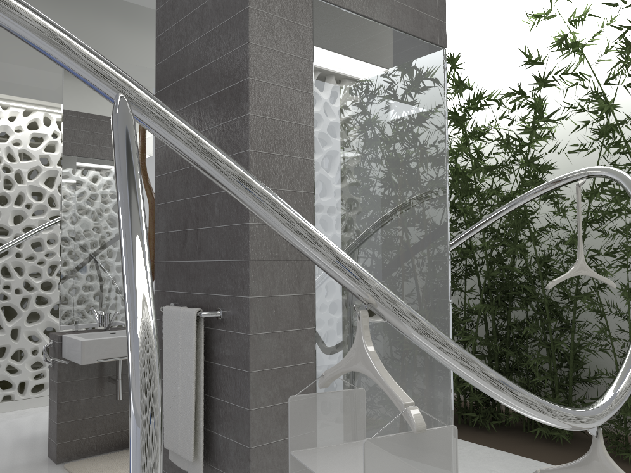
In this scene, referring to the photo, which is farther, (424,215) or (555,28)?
(555,28)

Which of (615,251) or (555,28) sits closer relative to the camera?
(615,251)

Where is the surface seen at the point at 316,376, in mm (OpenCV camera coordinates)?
(4, 549, 2204)

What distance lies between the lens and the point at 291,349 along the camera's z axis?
6.98ft

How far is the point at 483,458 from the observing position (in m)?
4.19

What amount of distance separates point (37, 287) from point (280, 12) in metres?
4.83

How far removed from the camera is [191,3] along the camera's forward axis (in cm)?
241

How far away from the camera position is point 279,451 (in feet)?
6.79

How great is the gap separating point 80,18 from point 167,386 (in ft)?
16.2

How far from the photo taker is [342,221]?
2.33 m

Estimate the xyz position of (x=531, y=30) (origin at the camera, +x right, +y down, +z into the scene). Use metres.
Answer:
(1.96, -1.88, 5.12)

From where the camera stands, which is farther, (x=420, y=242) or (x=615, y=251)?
(x=615, y=251)

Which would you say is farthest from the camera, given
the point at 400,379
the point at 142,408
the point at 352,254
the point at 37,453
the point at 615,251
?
the point at 615,251

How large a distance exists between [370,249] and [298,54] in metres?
0.86

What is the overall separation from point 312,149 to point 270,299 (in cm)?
62

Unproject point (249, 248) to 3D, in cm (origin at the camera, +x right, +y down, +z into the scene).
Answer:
(-24, 4, 202)

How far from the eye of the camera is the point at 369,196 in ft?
8.00

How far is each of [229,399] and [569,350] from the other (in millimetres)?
3903

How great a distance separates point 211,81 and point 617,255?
4.18 meters

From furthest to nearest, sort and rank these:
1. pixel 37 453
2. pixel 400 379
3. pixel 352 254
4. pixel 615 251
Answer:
pixel 615 251
pixel 37 453
pixel 400 379
pixel 352 254

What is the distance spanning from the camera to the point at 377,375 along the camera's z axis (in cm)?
112

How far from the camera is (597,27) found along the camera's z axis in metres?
5.15

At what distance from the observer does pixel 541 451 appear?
4.48 m
